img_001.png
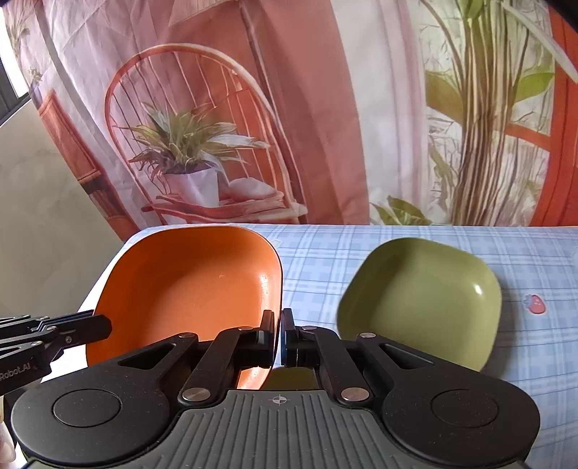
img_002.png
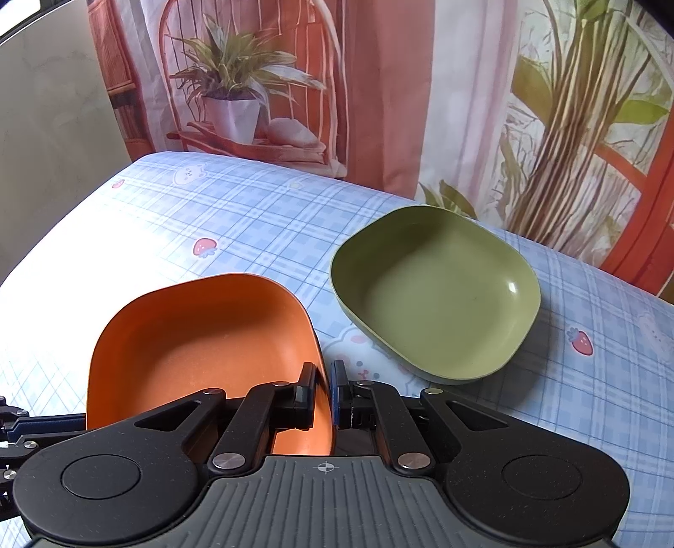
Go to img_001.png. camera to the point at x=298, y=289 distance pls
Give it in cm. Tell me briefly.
30.6 cm, roughly.

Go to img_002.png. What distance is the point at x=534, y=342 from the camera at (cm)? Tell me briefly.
It's 21.0 cm away.

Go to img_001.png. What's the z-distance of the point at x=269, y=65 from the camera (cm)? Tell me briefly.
Depth: 29.7 cm.

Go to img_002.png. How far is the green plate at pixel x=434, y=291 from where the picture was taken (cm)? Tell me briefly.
About 24.8 cm.

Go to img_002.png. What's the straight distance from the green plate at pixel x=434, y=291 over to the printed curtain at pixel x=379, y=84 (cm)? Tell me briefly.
Somewhere around 27.8 cm.

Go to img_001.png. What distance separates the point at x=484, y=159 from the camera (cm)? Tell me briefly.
About 27.7 cm from the camera.

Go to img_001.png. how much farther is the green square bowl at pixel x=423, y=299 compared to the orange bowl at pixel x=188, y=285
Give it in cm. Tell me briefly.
Close to 5.9 cm.

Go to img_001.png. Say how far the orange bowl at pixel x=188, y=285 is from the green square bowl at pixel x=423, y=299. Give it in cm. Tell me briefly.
It comes to 22.3 cm.

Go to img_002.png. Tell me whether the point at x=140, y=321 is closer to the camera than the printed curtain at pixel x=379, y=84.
yep

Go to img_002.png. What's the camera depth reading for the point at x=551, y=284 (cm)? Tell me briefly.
Roughly 24.5 cm.

